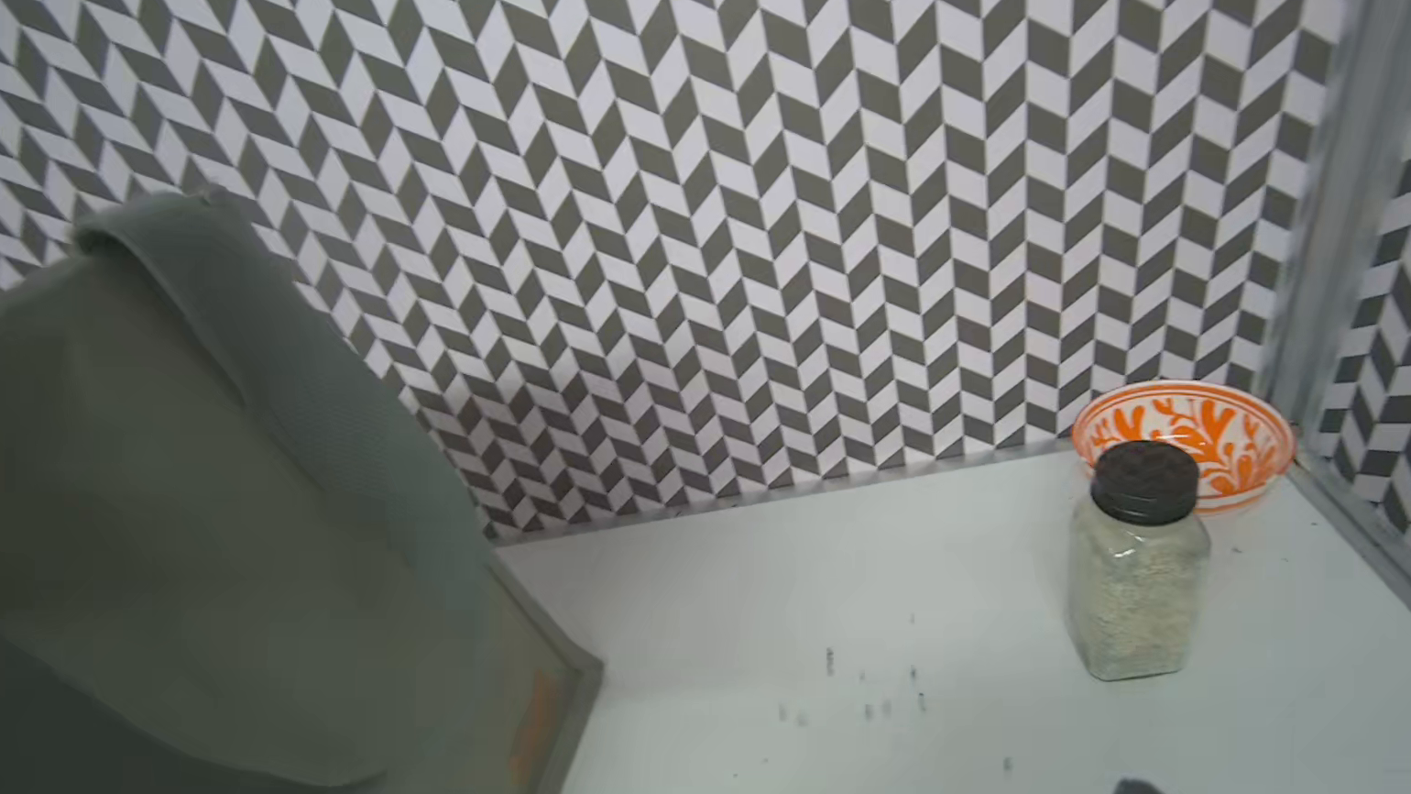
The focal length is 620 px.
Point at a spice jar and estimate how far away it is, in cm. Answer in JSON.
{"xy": [1140, 541], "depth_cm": 28.0}
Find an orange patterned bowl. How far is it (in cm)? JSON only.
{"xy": [1213, 419], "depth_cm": 41.2}
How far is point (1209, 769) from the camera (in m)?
0.29
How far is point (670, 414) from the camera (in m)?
0.53
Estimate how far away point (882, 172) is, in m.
0.41
